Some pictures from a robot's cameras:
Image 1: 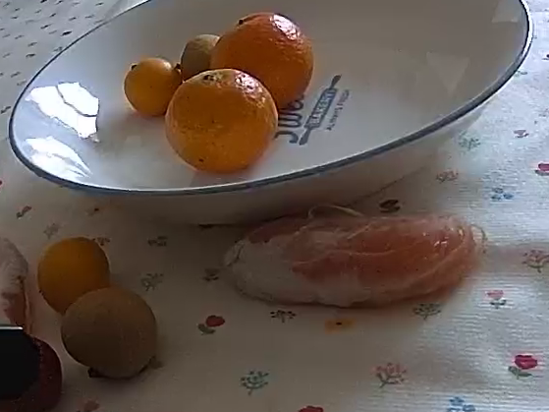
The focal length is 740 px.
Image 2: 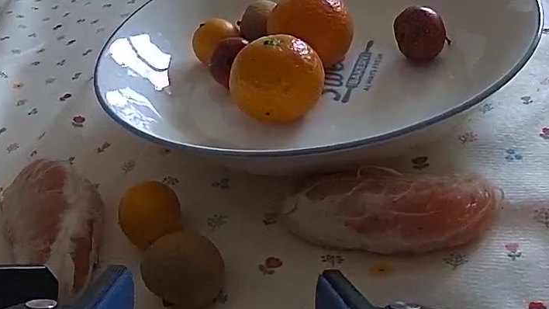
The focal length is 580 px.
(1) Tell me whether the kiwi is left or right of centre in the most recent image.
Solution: left
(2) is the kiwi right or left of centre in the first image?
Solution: left
